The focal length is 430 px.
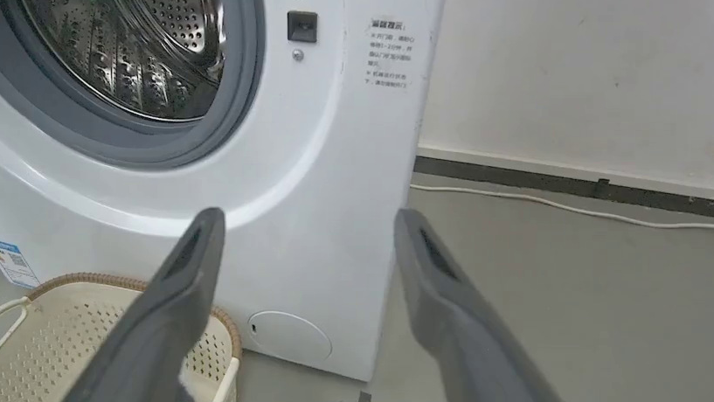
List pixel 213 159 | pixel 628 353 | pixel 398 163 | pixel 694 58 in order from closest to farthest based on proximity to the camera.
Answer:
pixel 398 163, pixel 213 159, pixel 628 353, pixel 694 58

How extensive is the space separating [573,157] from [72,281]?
914 millimetres

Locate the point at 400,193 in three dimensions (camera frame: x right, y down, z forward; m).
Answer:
(0.036, -0.007, 0.371)

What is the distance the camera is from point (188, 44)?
0.624m

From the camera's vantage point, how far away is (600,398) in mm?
627

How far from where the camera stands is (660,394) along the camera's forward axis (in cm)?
63.8

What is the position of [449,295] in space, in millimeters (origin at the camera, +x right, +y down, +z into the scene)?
(18, 18, 86)

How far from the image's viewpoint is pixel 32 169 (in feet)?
1.544

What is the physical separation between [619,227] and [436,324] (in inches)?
37.04

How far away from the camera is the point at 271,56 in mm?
336

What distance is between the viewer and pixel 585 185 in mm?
930

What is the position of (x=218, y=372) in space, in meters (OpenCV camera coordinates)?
(-0.189, 0.234, 0.560)

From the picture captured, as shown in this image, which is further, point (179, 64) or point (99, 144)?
point (179, 64)

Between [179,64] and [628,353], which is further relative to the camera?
[628,353]

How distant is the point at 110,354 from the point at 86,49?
571 mm

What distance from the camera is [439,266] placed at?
0.314 ft

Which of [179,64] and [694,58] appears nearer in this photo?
[179,64]

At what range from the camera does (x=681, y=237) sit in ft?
2.899

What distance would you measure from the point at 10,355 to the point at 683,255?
3.573 ft

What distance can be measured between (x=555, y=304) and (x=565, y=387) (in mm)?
153

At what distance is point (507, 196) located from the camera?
945 millimetres

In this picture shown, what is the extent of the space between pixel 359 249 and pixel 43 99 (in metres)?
0.387

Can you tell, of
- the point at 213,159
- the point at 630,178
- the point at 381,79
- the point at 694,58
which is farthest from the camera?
the point at 630,178
